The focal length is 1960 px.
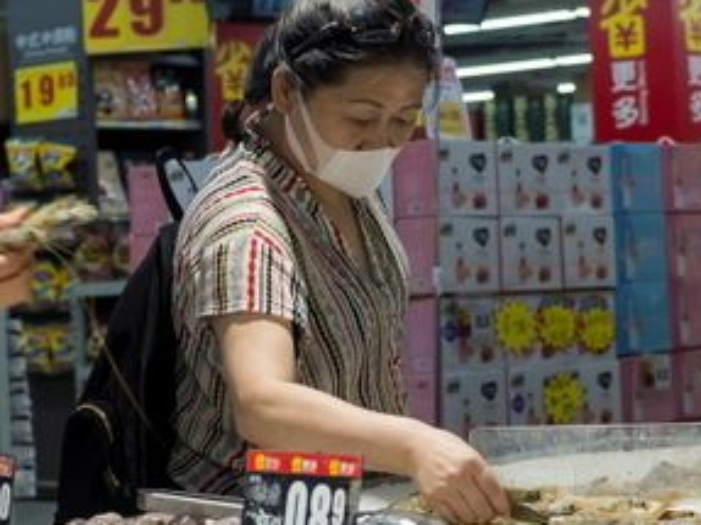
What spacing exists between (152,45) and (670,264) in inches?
194

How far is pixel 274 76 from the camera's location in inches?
124

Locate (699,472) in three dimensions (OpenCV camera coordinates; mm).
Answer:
(575, 345, 3223)

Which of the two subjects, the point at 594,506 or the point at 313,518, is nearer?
the point at 313,518

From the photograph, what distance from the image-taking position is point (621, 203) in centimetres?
1279

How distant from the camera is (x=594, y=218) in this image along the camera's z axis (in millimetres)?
12223

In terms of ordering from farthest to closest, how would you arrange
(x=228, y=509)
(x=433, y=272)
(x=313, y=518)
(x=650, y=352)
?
(x=650, y=352), (x=433, y=272), (x=228, y=509), (x=313, y=518)

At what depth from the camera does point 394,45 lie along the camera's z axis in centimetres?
302

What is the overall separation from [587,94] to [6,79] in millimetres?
14016

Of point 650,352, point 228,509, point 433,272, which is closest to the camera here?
point 228,509

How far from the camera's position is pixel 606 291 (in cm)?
1235

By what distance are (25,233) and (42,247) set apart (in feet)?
0.21

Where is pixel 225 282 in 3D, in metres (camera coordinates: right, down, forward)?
(-0.19, 0.03, 2.91)

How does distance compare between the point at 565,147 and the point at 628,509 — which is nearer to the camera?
the point at 628,509

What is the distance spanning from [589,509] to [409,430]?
0.33 metres

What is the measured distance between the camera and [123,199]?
14.1 meters

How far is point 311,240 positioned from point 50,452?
1097cm

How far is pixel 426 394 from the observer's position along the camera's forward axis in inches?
427

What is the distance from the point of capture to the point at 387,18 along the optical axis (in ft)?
9.83

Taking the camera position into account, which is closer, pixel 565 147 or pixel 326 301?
pixel 326 301

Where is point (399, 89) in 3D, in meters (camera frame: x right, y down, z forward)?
(0.08, -0.27, 3.05)

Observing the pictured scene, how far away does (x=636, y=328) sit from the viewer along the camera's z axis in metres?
12.9

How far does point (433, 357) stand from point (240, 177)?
784cm
